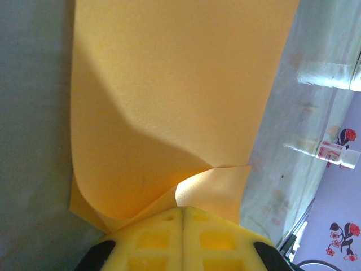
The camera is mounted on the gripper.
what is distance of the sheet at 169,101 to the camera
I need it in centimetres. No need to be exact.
7
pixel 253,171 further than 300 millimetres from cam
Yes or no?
no
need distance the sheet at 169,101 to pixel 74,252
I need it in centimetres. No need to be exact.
5
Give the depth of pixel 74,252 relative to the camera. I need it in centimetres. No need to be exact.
6
